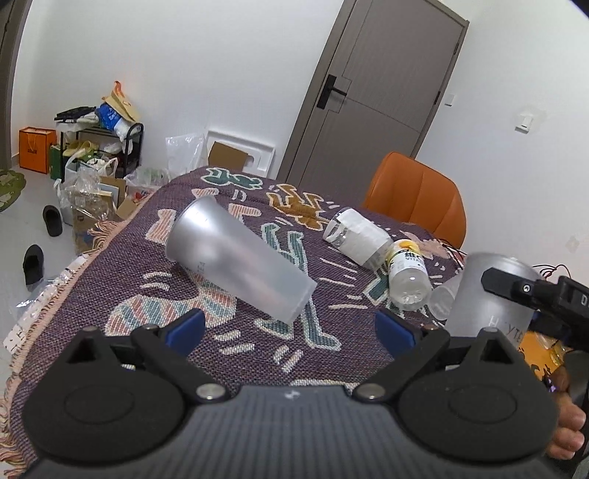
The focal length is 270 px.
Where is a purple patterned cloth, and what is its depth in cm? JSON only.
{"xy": [129, 286], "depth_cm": 24.5}
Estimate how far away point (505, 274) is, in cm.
14.6
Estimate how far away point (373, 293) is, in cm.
37.9
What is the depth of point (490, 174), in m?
1.07
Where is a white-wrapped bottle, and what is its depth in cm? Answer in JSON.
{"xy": [409, 286], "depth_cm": 34.9}
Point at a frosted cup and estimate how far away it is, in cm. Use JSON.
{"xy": [209, 241], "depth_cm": 26.0}
